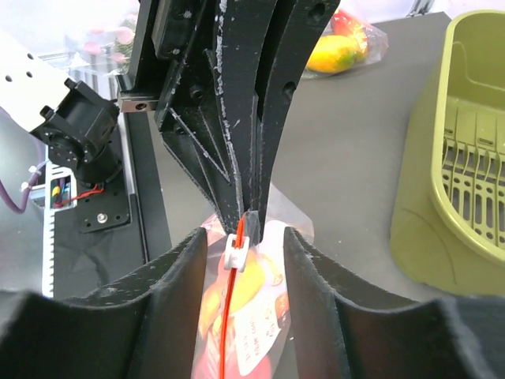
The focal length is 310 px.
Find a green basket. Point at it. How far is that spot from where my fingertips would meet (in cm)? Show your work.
Where the fingertips would meet: pixel (244, 234), depth ≈ 14.9 cm
Green basket: pixel (447, 227), depth ≈ 27.5 cm
Ahead = object depth - fingertip depth = 27.5 - 14.9 = 12.6 cm
Right of the fingertips ≈ 17.9 cm
Down from the fingertips ≈ 1.1 cm
Straight-line distance = sqrt(ahead^2 + right^2 + down^2) = sqrt(12.6^2 + 17.9^2 + 1.1^2) = 21.9 cm
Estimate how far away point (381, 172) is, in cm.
49.0
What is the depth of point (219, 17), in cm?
10.2
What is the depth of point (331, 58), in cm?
55.0
